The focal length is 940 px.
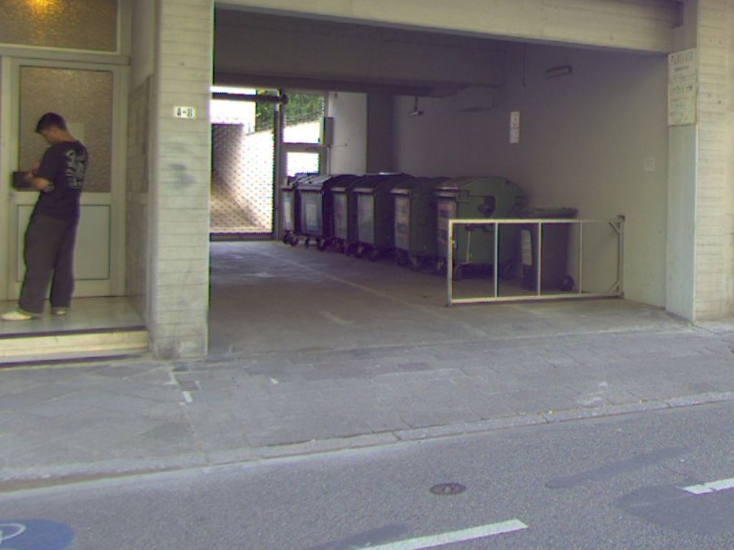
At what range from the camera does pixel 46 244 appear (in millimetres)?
8951

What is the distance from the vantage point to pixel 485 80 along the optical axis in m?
14.7

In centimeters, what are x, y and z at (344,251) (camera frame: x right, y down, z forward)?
(-33, -40, 1705)

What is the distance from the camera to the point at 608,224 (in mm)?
11425

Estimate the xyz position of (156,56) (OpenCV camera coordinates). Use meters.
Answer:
(-1.61, -1.67, 7.88)

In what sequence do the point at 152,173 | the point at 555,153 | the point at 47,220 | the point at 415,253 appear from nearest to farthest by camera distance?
the point at 152,173, the point at 47,220, the point at 555,153, the point at 415,253

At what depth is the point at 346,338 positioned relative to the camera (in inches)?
337

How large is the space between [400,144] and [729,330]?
10.8 m

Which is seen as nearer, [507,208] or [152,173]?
[152,173]

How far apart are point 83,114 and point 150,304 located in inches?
117

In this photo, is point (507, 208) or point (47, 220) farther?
point (507, 208)

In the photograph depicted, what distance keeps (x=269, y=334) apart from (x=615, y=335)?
311 cm

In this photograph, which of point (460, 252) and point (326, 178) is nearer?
point (460, 252)

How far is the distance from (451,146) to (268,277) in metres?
4.79

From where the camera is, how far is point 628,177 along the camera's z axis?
431 inches

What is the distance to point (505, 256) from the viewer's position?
44.3ft

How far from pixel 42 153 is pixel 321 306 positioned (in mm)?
2921

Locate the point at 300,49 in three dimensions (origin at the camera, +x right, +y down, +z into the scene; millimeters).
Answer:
(-889, -3005, 13370)

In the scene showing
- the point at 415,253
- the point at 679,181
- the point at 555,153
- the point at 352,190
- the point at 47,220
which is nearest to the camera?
the point at 47,220

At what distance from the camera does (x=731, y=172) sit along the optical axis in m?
9.61

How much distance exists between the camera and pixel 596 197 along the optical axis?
38.3 ft

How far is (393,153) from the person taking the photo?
63.0ft

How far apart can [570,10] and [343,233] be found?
29.1ft
